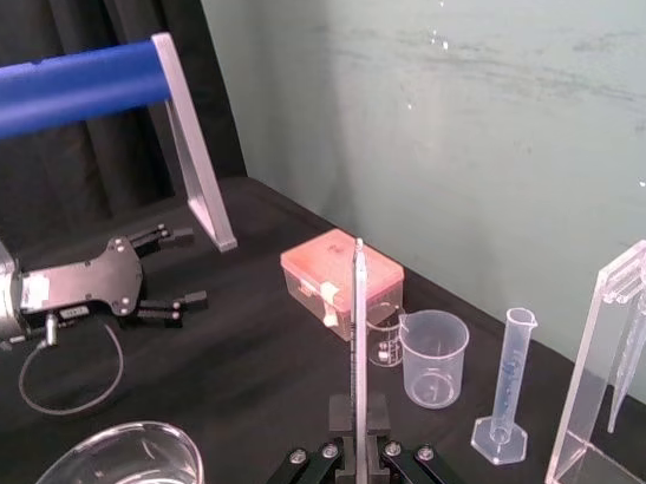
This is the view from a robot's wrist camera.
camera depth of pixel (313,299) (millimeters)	496
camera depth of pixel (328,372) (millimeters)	445
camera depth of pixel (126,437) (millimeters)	275
